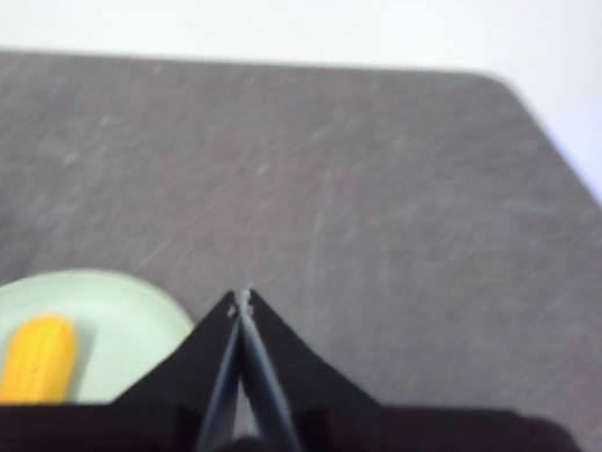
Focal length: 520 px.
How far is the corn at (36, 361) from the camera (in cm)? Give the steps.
True size: about 4.4 cm
Edge pixels: (5, 353), (73, 372)
Apparent size = sqrt((73 - 5)^2 + (372 - 353)^2) = 71 px
Distance = focal length * true size / apparent size = 520 * 4.4 / 71 = 32.2 cm
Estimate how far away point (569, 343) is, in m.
0.396
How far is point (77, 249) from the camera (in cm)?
45.7
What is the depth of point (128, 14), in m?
0.751
